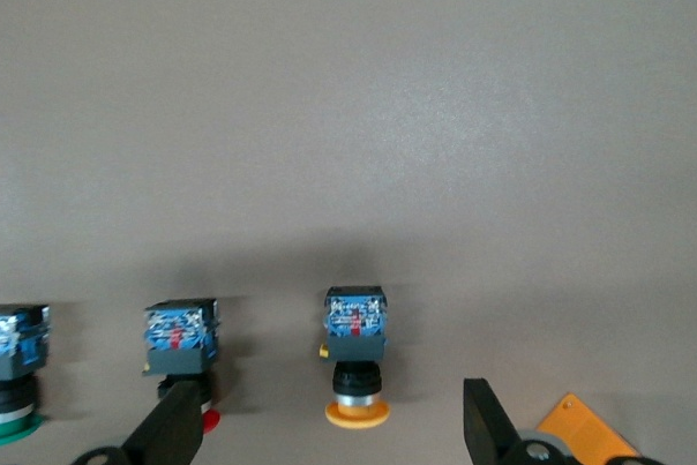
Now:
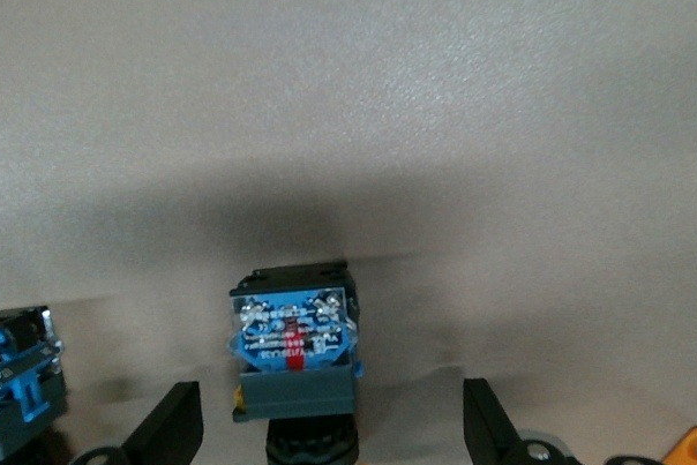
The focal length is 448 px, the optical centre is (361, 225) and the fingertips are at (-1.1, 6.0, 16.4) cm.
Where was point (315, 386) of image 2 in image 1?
[363, 345]
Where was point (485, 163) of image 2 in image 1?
[457, 239]
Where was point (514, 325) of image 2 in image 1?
[469, 327]
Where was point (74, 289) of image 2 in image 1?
[230, 290]
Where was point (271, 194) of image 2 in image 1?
[343, 247]
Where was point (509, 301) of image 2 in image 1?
[466, 313]
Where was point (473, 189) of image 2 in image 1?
[450, 252]
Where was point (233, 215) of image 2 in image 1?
[322, 257]
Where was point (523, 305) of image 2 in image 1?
[475, 316]
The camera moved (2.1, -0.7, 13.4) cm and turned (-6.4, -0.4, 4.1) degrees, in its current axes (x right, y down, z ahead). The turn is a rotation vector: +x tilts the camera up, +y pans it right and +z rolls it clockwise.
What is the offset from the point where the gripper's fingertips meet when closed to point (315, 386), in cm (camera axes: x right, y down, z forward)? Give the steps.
In image 1: (363, 345)
Lens distortion: small
Without the rotation = (363, 345) rotated by (6.4, 0.4, -4.1) degrees = (373, 292)
Parallax in y = 292 − 386 = -94 px
Pixels from centre = 292 − 225 = 67 px
Depth = (focal length × move down − pixels from centre × move ahead) / parallax = (448 × (-0.7) − 67 × 13.4) / (-94) = (-313.6 − 897.8) / (-94) = -1211.4 / (-94) = 12.9 cm
Right of the camera = (x − centre x) × depth / focal length = (315 − 361) × 12.9 / 448 = -1.3 cm
Down from the camera = (y − centre y) × depth / focal length = (386 − 225) × 12.9 / 448 = 4.6 cm
From the fingertips = (right, down, depth) − fingertips = (-1.3, 4.6, 12.9) − (-1.1, 6.0, 16.4) = (-0.2, -1.4, -3.5) cm
Between the fingers? maybe
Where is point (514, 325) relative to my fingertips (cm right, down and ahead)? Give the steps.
In image 1: (469, 327)
Lens distortion: small
Without the rotation = (469, 327) rotated by (6.4, 0.4, -4.1) degrees = (475, 268)
Parallax in y = 268 − 325 = -57 px
Pixels from centre = 268 − 225 = 43 px
Depth = (focal length × move down − pixels from centre × move ahead) / parallax = (448 × (-0.7) − 43 × 13.4) / (-57) = (-313.6 − 576.2) / (-57) = -889.8 / (-57) = 15.6 cm
Right of the camera = (x − centre x) × depth / focal length = (514 − 361) × 15.6 / 448 = 5.3 cm
Down from the camera = (y − centre y) × depth / focal length = (325 − 225) × 15.6 / 448 = 3.5 cm
From the fingertips = (right, down, depth) − fingertips = (5.3, 3.5, 15.6) − (-1.1, 6.0, 16.4) = (6.4, -2.5, -0.8) cm
Between the fingers? no
